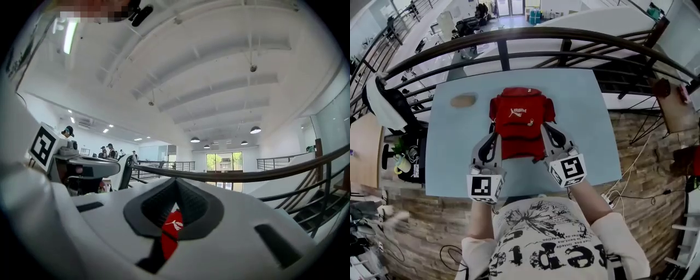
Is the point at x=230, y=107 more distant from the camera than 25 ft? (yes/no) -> No.
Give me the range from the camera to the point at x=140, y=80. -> 8.3 ft.
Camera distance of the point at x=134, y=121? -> 11.5 ft.
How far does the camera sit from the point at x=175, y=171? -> 2.9 ft.
